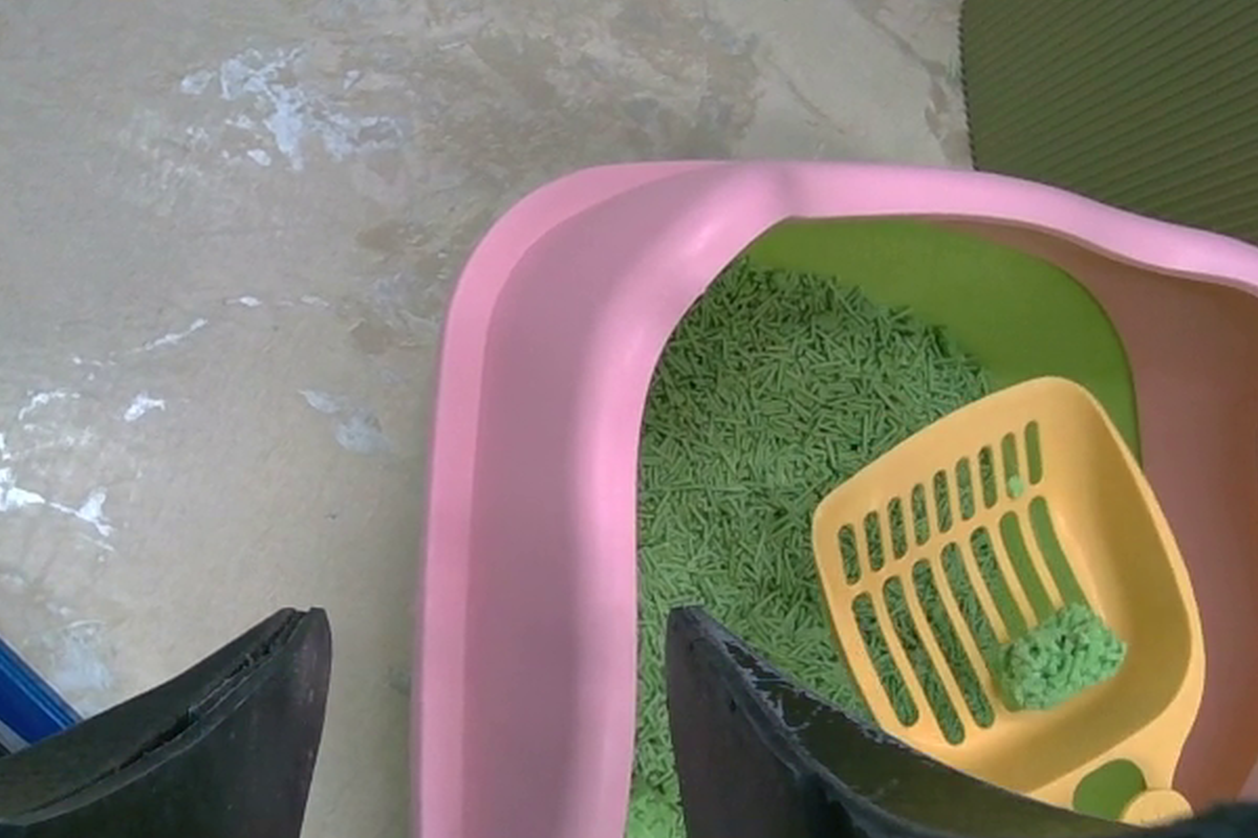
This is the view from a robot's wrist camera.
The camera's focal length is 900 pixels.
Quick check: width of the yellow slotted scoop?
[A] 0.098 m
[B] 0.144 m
[A]
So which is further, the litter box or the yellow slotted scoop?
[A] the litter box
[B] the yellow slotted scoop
[A]
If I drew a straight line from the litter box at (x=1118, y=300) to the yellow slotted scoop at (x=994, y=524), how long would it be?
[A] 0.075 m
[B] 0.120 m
[B]
